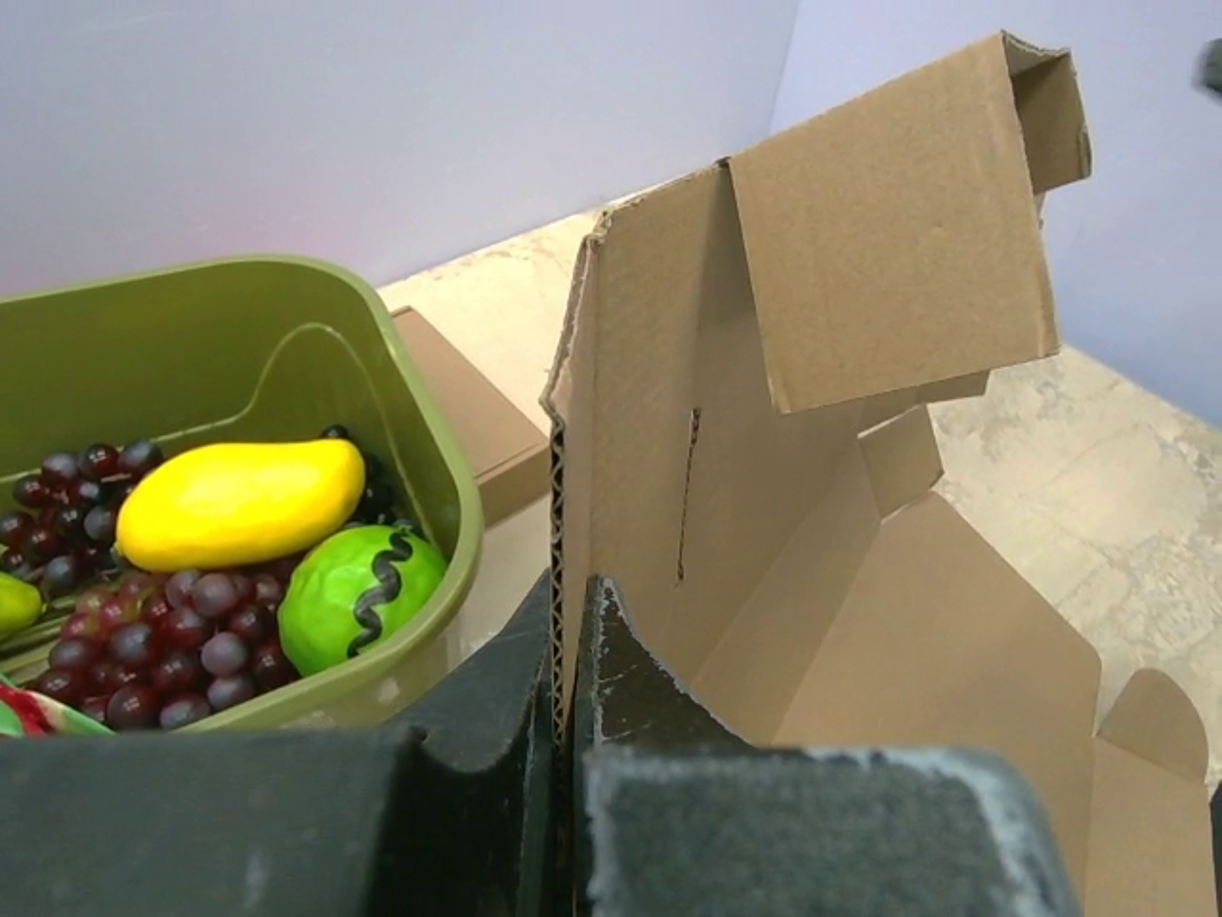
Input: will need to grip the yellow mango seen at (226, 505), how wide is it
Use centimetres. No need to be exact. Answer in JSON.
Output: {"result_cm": 6}
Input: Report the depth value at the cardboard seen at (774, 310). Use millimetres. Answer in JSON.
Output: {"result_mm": 163}
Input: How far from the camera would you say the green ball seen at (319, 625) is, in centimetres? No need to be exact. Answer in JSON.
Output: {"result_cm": 32}
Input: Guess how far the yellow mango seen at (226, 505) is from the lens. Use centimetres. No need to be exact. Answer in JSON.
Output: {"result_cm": 36}
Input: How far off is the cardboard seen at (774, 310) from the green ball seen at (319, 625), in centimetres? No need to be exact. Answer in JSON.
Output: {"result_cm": 25}
